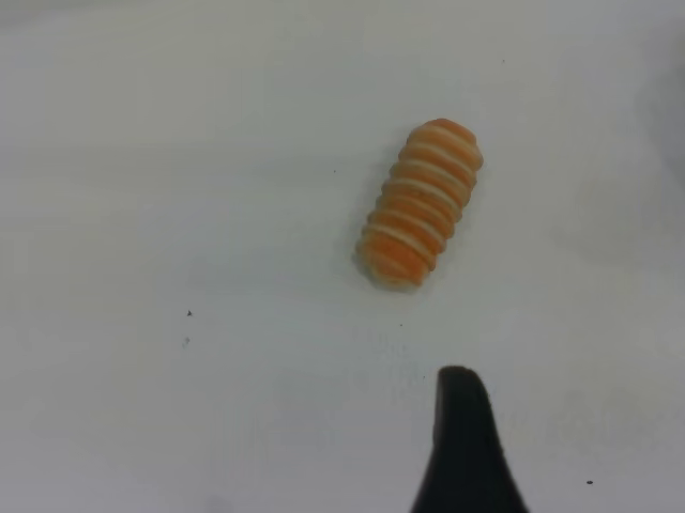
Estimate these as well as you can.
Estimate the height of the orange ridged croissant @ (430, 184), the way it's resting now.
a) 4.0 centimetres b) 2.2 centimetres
a
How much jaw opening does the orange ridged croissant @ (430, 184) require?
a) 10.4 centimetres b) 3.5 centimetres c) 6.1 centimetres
c
